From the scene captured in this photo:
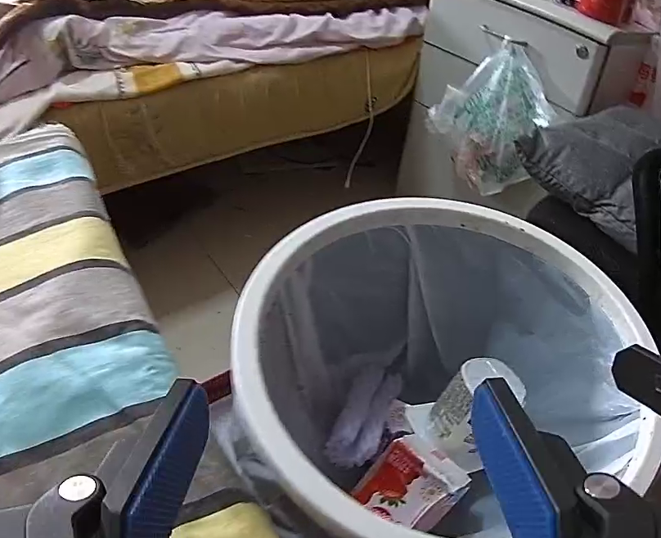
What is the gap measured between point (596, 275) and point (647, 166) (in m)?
0.173

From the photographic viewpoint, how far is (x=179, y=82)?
751 millimetres

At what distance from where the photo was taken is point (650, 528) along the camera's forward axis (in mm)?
61

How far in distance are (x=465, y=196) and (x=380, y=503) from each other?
0.831 m

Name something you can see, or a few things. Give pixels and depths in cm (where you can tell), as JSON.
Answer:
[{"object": "white cabinet", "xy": [474, 11], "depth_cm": 81.7}, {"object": "white round trash bin", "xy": [267, 271], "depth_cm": 26.9}, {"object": "white yogurt cup", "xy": [459, 402]}, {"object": "pink strawberry milk carton", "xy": [406, 489], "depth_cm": 28.0}, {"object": "bed", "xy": [151, 25], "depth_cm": 78.4}]

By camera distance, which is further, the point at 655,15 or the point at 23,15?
the point at 655,15

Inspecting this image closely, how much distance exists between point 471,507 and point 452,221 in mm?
199

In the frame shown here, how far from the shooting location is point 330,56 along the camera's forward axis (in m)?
0.886

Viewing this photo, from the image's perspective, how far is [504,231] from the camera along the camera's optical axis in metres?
0.327

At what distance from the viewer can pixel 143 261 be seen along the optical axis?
3.222 ft

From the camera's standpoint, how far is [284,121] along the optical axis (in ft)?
2.949

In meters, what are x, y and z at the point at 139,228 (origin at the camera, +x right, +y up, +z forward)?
(-0.419, 0.086, 1.048)

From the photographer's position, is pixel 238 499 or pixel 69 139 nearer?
pixel 238 499

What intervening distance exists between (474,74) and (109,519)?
908mm

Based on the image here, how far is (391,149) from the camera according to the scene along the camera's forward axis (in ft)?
3.907

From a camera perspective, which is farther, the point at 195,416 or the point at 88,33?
the point at 88,33

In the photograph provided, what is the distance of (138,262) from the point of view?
977 mm

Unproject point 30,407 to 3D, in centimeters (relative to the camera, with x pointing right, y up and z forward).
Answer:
(-13.4, -6.2, 19.0)
